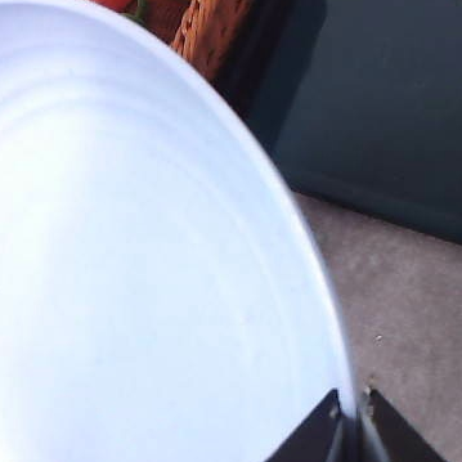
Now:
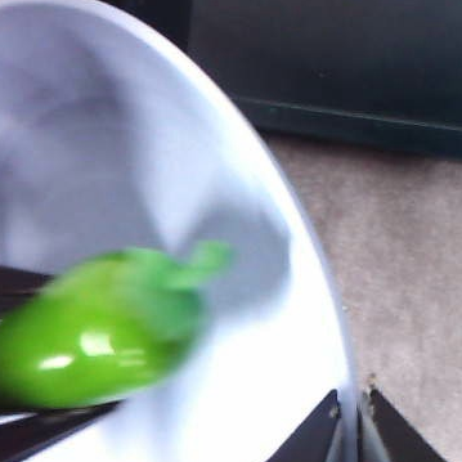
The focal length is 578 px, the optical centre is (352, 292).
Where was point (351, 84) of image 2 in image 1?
[415, 187]
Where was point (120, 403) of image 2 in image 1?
hidden
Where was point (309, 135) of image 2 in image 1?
[378, 214]
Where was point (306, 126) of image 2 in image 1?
[378, 207]
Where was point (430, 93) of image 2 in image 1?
out of view
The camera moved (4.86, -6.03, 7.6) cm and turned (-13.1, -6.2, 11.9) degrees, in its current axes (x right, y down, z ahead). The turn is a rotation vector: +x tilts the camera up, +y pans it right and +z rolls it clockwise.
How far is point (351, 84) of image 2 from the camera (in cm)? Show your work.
Match in image 1: (415, 187)
Lens distortion: small
With the camera's turn undone = (415, 187) rotated by (13.1, 6.2, -11.9) degrees = (446, 21)
Disparity in x = 446 - 351 = 95 px
Pixels from centre = 446 - 352 = 94 px
Depth = (focal length × move right - pixels from centre × move ahead) / disparity = (578 × 4.86 - 94 × 7.6) / 95 = (2809.08 - 714.4) / 95 = 2094.68 / 95 = 22.0 cm
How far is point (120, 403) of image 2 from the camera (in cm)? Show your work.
Match in image 1: hidden, so can't triangulate
Estimated depth ≈ 17.6 cm
